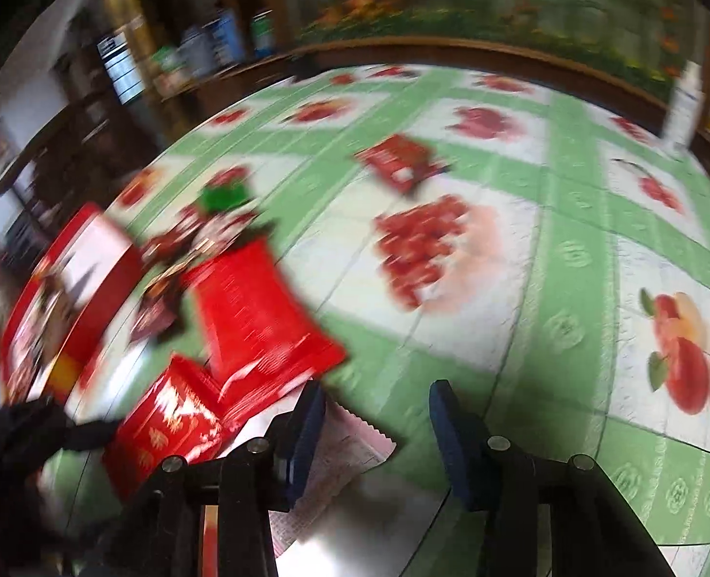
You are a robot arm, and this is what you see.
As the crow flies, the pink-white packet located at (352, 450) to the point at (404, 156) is 174 mm.
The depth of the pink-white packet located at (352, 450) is 111 mm.
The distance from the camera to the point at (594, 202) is 172 mm.
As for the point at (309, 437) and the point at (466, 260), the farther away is the point at (466, 260).
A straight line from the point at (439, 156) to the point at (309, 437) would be 227 mm long.
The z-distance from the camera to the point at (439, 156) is 227 mm.
